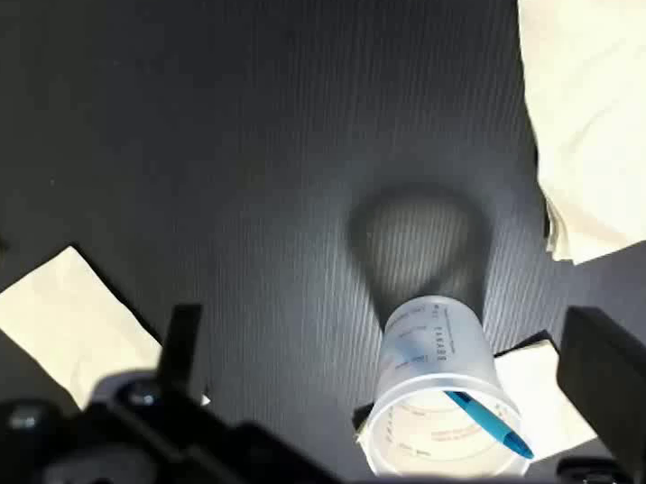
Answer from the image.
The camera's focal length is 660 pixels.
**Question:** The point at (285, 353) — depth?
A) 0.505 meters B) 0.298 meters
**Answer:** A

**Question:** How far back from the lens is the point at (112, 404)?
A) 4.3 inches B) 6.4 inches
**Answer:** A

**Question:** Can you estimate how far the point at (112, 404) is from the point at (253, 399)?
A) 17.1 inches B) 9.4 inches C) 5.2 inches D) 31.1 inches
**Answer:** A

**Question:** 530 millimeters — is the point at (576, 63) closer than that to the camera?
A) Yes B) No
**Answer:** A

